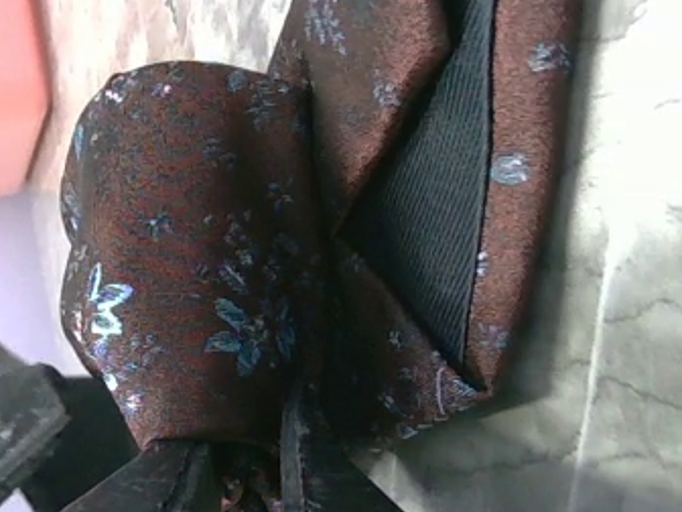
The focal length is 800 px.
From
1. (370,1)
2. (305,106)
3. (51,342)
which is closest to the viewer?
(370,1)

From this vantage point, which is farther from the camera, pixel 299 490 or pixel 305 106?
pixel 305 106

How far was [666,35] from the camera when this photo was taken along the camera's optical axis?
0.082 metres

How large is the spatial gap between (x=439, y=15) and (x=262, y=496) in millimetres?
80

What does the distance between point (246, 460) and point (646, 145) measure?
7.5 cm

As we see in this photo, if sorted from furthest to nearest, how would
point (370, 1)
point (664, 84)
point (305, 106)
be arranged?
point (305, 106) → point (370, 1) → point (664, 84)

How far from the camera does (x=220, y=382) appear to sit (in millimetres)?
116

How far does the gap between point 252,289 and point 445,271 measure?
3.0cm

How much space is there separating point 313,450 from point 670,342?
0.154 feet

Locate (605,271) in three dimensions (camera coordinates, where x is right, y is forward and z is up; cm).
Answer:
(3.0, 9.3, -0.2)

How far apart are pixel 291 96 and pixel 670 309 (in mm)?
69

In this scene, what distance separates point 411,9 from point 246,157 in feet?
0.125

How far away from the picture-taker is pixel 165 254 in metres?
0.118

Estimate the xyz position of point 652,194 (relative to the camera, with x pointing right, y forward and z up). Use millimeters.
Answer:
(32, 86, 6)

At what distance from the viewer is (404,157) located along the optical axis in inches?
4.41

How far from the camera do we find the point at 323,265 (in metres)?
0.128

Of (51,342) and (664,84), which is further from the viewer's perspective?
(51,342)

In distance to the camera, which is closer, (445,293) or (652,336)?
(652,336)

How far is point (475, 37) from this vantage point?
9.6 cm

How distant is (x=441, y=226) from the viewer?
10.8 centimetres

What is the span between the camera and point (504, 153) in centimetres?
9.6

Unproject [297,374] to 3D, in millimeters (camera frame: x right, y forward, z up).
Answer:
(-7, 127, -19)

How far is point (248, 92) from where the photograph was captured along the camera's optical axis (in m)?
0.129
